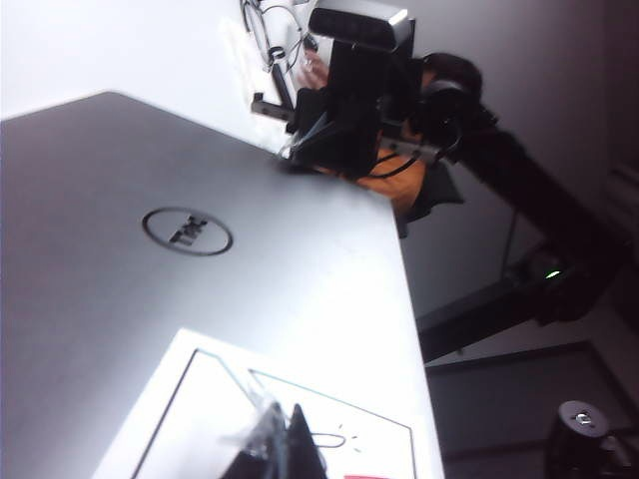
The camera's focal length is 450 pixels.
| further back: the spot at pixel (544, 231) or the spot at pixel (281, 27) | The spot at pixel (281, 27). |
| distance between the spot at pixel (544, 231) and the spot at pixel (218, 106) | 43 cm. |
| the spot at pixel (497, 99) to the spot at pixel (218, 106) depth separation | 227 cm. |
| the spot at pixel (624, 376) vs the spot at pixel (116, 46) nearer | The spot at pixel (116, 46). |
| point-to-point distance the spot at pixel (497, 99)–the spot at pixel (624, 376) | 210 cm. |
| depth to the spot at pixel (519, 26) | 267 cm. |
